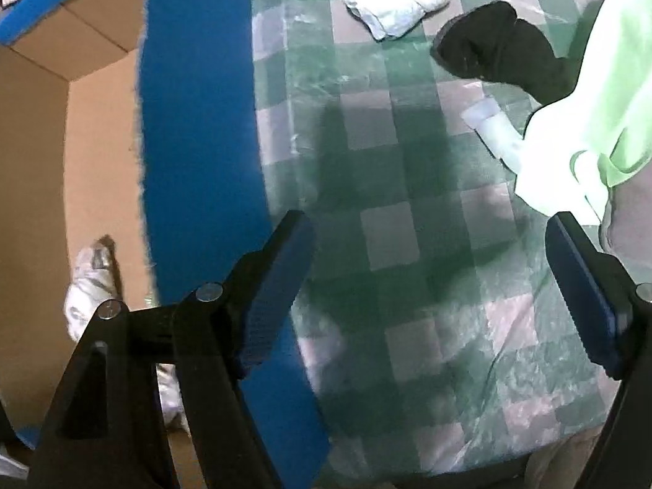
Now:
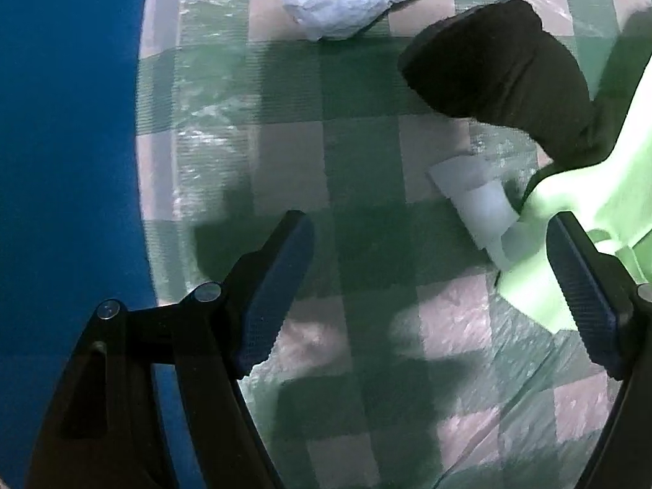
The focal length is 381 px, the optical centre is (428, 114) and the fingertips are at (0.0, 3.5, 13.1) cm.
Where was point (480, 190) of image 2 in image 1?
[493, 120]
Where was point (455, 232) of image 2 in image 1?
[481, 153]
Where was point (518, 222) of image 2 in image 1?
[522, 141]
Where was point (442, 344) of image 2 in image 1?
[482, 234]
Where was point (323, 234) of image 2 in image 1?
[393, 160]
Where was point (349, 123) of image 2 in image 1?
[406, 88]
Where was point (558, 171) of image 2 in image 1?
[543, 106]
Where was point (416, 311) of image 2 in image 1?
[461, 210]
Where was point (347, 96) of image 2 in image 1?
[402, 72]
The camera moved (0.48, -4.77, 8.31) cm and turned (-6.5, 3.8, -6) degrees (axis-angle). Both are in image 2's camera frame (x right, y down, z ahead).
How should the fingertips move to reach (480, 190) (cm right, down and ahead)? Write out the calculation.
In image 1: (493, 120)
Lens distortion: small
Corrected for the turn = (493, 120) rotated by (6.5, -3.8, 6) degrees = (469, 82)
Disparity in y = 82 - 190 = -108 px
Pixels from centre = 82 - 114 = -32 px
Depth = (focal length * move down - pixels from centre * move ahead) / disparity = (381 * (-4.77) - (-32) * 8.31) / (-108) = (-1817.37 - (-265.92)) / (-108) = -1551.45 / (-108) = 14.4 cm
Right of the camera = (x - centre x) * depth / focal length = (480 - 428) * 14.4 / 381 = 2.0 cm
Down from the camera = (y - centre y) * depth / focal length = (190 - 114) * 14.4 / 381 = 2.9 cm
From the fingertips = (right, down, depth) - fingertips = (2.0, 2.9, 14.4) - (0.0, 3.5, 13.1) = (2.0, -0.6, 1.3) cm
Between the fingers? maybe
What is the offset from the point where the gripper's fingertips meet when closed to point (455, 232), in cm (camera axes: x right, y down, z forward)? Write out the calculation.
In image 1: (481, 153)
Lens distortion: small
Corrected for the turn = (481, 153) rotated by (6.5, -3.8, 6) degrees = (453, 114)
Disparity in y = 114 - 232 = -118 px
Pixels from centre = 114 - 114 = 0 px
Depth = (focal length * move down - pixels from centre * move ahead) / disparity = (381 * (-4.77) - 0 * 8.31) / (-118) = (-1817.37 - 0) / (-118) = -1817.37 / (-118) = 15.4 cm
Right of the camera ~ 1.2 cm
Down from the camera ~ 5.0 cm
From the fingertips = (right, down, depth) - fingertips = (1.2, 5.0, 15.4) - (0.0, 3.5, 13.1) = (1.2, 1.5, 2.3) cm
Between the fingers? no
